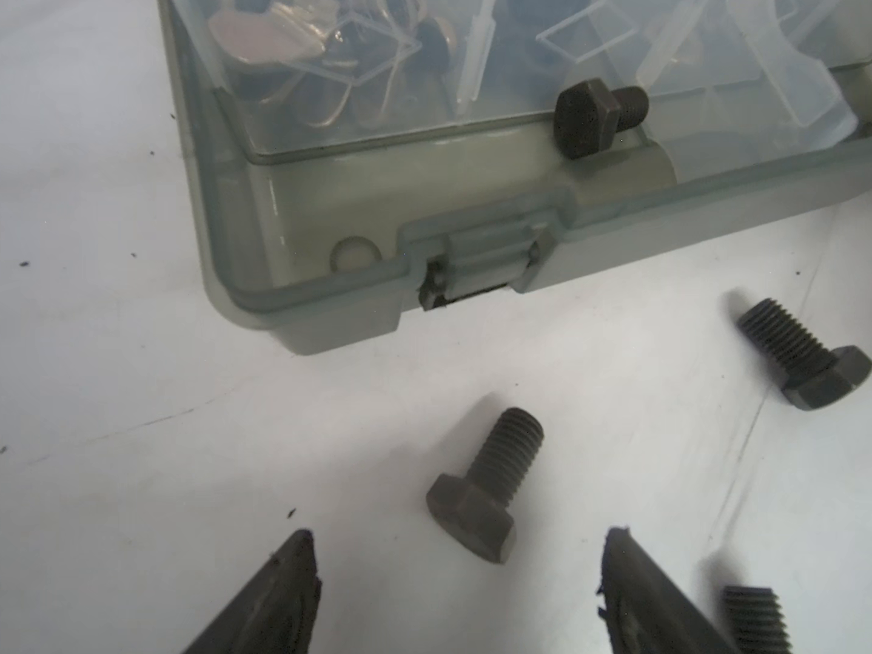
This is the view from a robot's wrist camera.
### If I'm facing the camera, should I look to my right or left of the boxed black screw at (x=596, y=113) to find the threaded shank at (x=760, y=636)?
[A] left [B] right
[A] left

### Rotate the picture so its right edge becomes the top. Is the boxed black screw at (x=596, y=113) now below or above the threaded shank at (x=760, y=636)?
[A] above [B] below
[B] below

